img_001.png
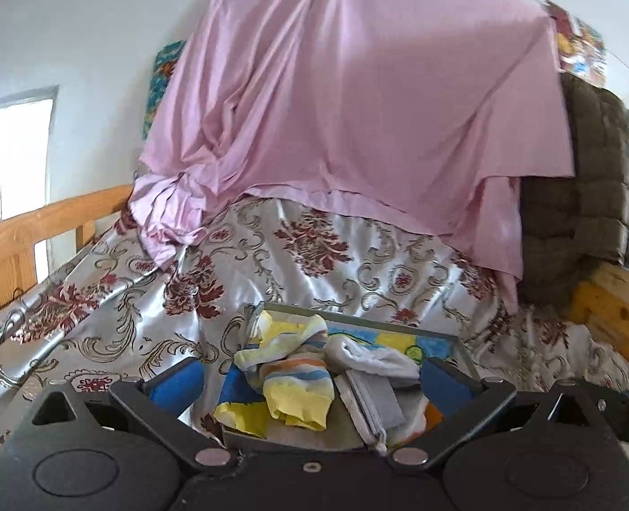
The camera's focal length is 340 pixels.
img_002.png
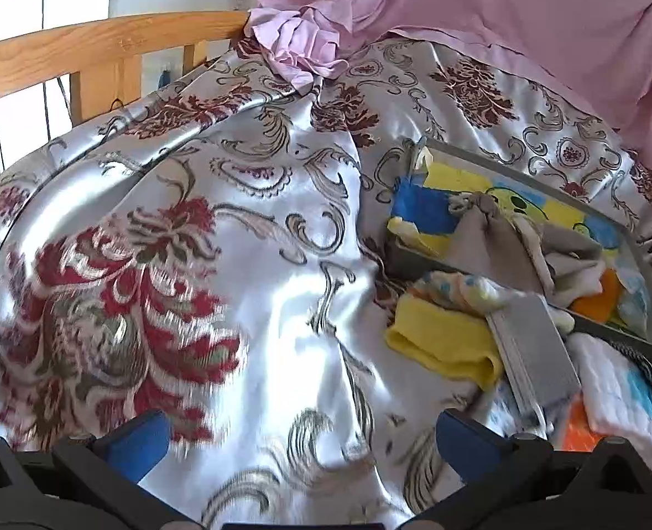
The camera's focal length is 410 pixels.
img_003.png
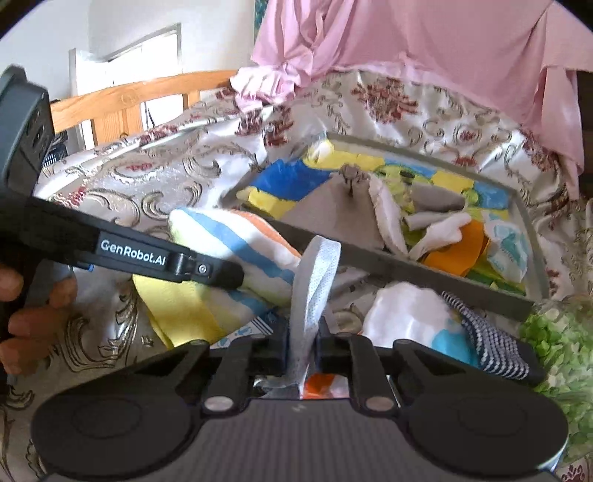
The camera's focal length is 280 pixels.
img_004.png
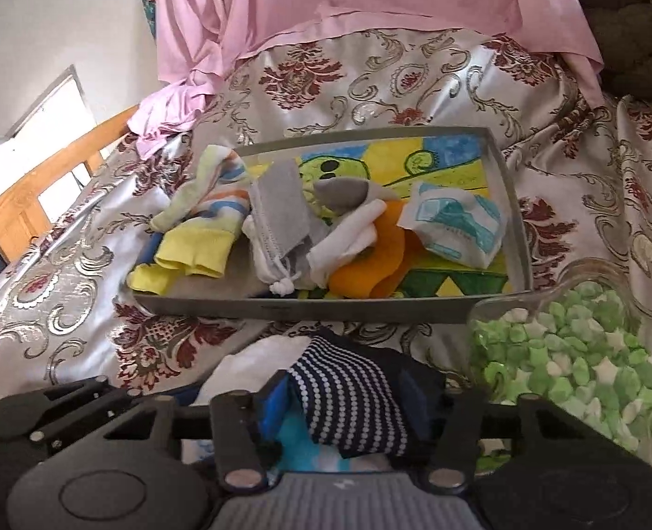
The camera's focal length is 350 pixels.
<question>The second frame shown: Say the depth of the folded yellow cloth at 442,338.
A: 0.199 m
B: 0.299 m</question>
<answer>B: 0.299 m</answer>
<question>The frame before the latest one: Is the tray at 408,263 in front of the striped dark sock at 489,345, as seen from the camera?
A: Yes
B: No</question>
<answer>B: No</answer>
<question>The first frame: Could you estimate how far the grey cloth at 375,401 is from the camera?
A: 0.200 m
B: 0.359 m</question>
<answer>B: 0.359 m</answer>
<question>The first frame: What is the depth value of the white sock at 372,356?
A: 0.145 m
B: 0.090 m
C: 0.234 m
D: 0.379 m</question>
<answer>D: 0.379 m</answer>
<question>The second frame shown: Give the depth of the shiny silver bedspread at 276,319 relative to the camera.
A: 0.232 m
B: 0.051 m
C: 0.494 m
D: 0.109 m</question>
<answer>A: 0.232 m</answer>
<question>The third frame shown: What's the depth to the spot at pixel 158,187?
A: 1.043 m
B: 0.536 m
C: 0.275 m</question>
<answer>C: 0.275 m</answer>
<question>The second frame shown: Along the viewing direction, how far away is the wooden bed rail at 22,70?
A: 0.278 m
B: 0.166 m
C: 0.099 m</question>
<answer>A: 0.278 m</answer>
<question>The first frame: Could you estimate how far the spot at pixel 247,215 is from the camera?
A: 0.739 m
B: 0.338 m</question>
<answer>A: 0.739 m</answer>
